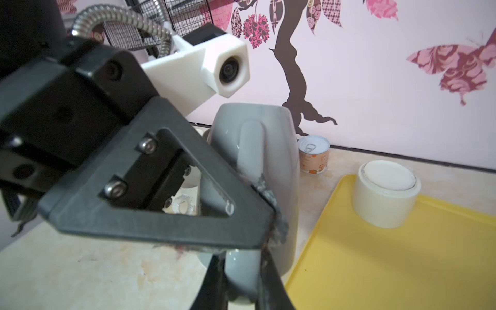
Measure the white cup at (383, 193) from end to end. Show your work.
True size ≈ 10.8 cm
Opposite edges: (371, 223), (396, 163)
Apparent size = √((396 − 371)² + (223 − 163)²) = 65 px
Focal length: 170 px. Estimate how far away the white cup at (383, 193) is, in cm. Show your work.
Distance = focal length × true size ÷ apparent size = 170 × 10.8 ÷ 65 = 28.2 cm
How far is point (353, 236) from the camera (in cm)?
30.3
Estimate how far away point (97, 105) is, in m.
0.07
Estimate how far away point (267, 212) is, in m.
0.07
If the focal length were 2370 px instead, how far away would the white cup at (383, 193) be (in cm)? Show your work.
Distance = focal length × true size ÷ apparent size = 2370 × 10.8 ÷ 65 = 393.8 cm
